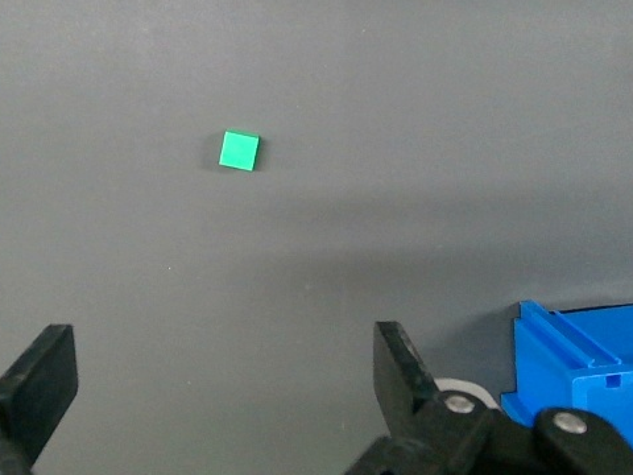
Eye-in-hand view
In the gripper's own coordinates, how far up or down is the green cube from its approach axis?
42 mm up.
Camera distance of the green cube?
553 mm.
